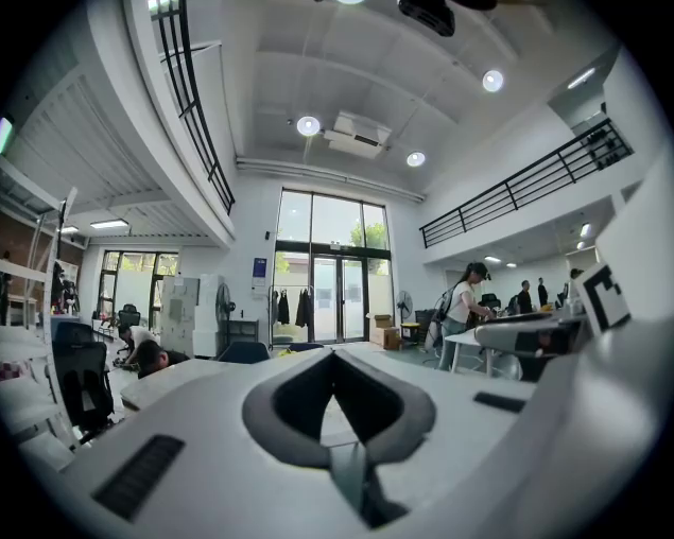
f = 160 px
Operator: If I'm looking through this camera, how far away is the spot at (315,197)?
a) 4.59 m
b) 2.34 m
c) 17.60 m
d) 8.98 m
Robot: a
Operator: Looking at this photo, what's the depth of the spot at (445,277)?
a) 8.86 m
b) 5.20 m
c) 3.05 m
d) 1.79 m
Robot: b
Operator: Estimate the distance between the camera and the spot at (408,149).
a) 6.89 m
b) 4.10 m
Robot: b
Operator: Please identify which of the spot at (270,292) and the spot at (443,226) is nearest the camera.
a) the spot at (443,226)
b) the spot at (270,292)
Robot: b
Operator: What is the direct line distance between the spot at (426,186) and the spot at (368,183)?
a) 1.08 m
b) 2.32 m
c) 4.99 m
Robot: b
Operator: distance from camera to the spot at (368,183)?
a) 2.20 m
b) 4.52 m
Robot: b
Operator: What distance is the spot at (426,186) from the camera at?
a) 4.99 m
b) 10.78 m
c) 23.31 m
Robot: a
